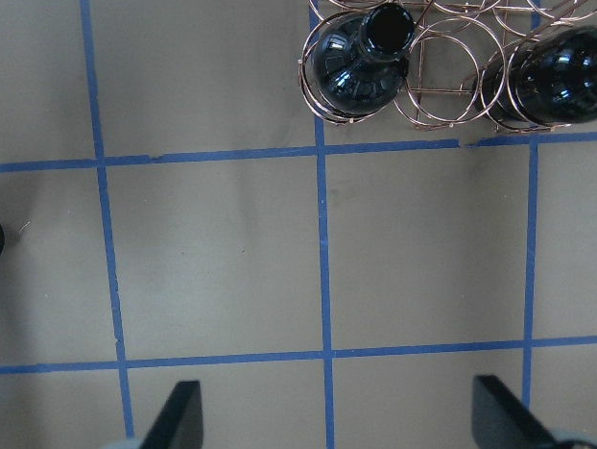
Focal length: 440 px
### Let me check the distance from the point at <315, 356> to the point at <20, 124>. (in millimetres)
421mm

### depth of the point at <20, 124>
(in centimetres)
48.6cm

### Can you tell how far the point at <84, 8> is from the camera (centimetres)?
46.7cm

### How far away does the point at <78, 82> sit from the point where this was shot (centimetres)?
47.9cm

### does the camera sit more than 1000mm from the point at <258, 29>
no

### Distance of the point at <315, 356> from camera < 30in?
yes

